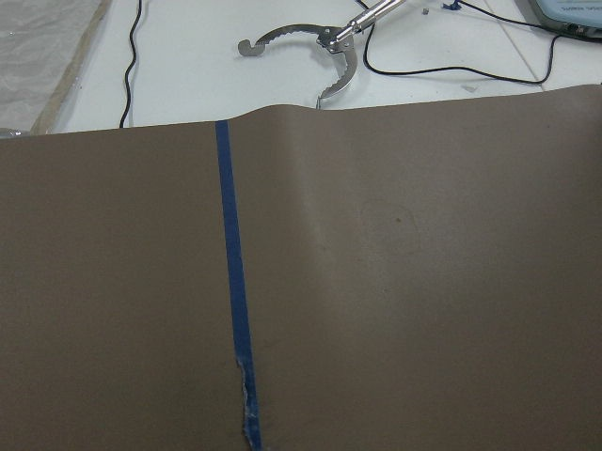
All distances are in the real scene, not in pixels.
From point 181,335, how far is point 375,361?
120 millimetres

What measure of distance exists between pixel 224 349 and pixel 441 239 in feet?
0.552

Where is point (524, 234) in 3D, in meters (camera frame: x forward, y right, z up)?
(0.319, 0.163, -0.005)

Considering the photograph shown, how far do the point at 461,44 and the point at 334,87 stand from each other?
8.50 inches

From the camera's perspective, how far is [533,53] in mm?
599

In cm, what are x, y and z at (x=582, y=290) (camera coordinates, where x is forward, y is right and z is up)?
(29.7, 19.1, -4.3)

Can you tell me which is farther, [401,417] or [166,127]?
[166,127]

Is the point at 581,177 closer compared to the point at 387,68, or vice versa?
the point at 581,177

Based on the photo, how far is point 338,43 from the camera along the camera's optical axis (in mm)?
557

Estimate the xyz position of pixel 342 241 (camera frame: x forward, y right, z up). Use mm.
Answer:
(309, 29, -10)

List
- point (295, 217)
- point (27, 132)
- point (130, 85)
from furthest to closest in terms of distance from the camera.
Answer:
point (130, 85), point (27, 132), point (295, 217)

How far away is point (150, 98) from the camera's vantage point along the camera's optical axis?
522 mm

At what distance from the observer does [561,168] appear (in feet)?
1.160

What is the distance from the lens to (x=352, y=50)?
557 millimetres

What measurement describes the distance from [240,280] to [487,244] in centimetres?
17.7

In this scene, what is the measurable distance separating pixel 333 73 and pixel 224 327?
396 millimetres

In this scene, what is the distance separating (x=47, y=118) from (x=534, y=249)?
0.498m

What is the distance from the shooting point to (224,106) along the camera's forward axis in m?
0.521

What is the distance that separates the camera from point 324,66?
22.25 inches

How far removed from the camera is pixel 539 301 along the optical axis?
29.2 cm

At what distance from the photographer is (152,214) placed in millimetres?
314

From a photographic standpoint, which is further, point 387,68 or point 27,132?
point 387,68

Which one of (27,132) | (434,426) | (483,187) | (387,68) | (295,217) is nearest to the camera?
(434,426)
